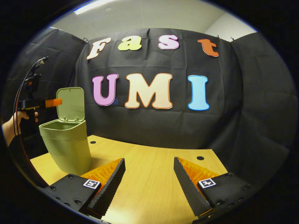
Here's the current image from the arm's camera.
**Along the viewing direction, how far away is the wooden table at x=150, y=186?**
0.336 m

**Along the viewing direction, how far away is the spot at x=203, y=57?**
0.675 m

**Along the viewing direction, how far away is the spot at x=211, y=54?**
0.657 m

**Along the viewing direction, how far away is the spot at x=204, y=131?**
0.723 m

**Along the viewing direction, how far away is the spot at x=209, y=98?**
0.693 m

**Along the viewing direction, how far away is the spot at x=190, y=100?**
0.725 m

